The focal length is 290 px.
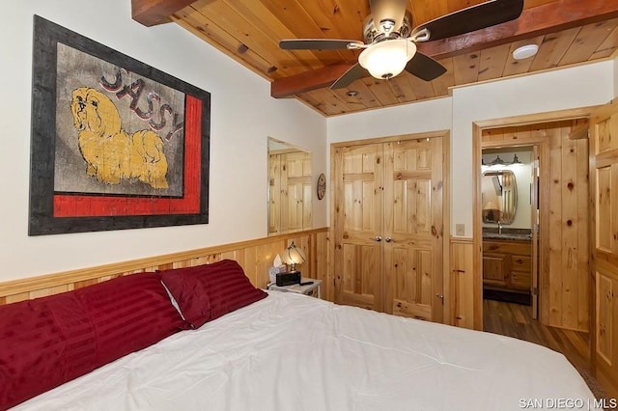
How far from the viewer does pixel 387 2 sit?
143cm

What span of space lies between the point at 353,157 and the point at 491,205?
2736mm

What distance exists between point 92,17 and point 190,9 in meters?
0.56

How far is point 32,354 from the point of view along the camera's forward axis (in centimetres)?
100

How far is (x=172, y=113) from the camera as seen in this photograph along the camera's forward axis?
1872mm

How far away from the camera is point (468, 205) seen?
115 inches

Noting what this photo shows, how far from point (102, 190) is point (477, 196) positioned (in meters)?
3.10

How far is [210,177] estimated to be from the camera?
2158 millimetres

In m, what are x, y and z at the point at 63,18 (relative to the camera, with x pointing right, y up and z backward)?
(-1.19, 0.91, -1.39)

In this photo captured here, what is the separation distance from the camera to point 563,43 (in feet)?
7.07

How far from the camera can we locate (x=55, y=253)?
1.37 metres

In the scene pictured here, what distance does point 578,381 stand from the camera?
110 centimetres

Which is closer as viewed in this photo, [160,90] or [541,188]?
[160,90]

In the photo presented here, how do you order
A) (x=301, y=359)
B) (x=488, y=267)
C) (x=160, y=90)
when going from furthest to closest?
(x=488, y=267)
(x=160, y=90)
(x=301, y=359)

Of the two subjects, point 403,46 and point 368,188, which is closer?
point 403,46

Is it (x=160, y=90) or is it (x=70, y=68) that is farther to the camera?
(x=160, y=90)

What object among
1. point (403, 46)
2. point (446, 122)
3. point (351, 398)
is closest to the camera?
point (351, 398)

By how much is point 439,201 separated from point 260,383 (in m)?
2.77

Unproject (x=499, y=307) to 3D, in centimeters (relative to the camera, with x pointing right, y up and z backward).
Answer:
(259, -138, -388)

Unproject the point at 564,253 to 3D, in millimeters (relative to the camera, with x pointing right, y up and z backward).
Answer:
(2936, -549, -3287)

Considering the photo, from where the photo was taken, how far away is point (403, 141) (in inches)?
135

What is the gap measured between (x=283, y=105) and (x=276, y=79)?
0.95 feet

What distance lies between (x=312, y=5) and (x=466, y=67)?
1578 mm
